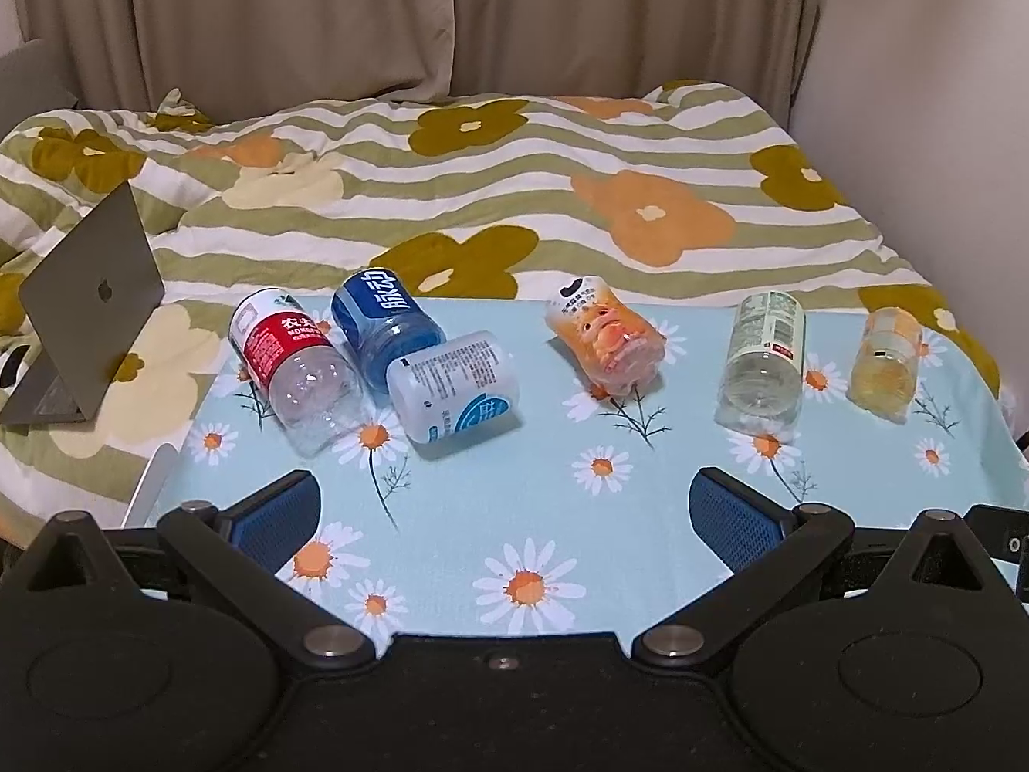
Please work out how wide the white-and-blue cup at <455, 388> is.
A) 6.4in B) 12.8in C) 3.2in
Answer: C
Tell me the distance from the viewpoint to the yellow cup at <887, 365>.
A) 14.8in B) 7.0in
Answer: A
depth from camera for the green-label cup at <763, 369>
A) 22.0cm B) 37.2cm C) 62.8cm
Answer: B
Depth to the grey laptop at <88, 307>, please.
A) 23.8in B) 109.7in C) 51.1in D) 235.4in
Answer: A
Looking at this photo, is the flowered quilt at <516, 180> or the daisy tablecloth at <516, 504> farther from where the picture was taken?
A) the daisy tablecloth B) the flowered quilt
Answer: B
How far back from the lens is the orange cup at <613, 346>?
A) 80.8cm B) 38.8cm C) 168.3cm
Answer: B
